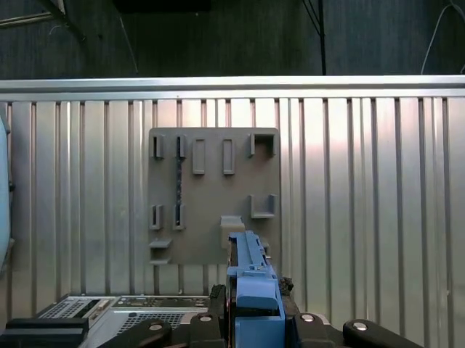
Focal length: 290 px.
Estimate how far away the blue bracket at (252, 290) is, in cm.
12.8
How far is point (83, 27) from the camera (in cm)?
129.5
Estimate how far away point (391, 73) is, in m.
1.287
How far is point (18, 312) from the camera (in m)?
0.457
